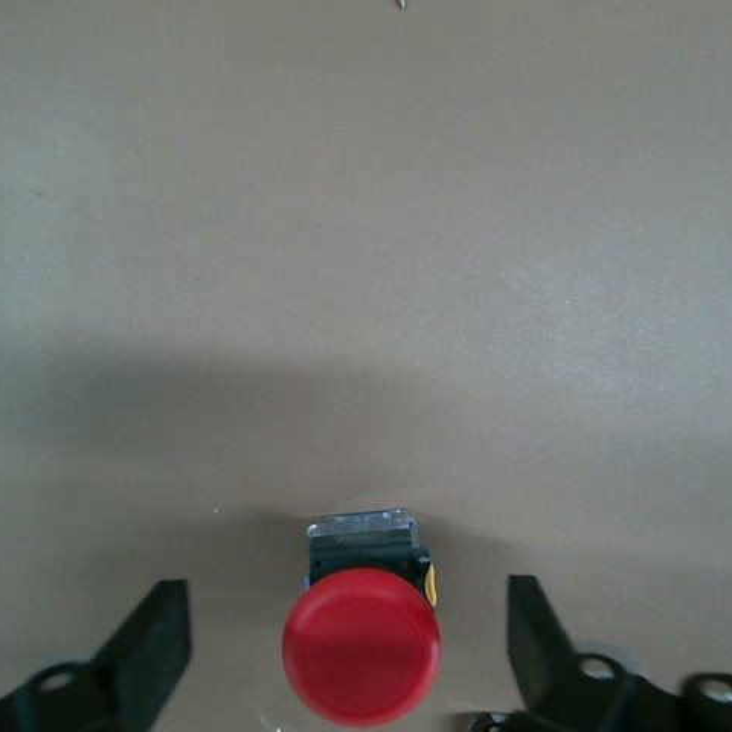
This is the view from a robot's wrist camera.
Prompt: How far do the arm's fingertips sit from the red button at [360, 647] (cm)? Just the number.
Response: 2.7

